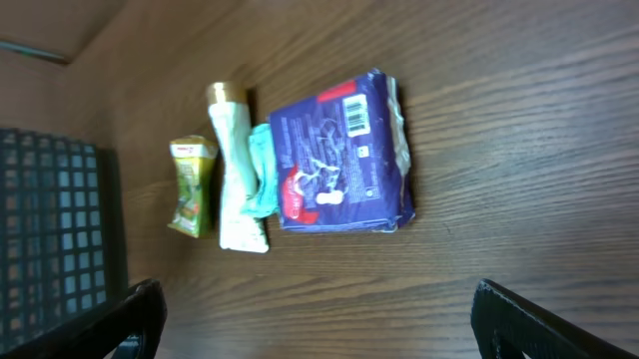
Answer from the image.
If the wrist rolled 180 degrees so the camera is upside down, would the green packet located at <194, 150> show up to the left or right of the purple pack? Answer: right
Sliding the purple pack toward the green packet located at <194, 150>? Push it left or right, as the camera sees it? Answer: left
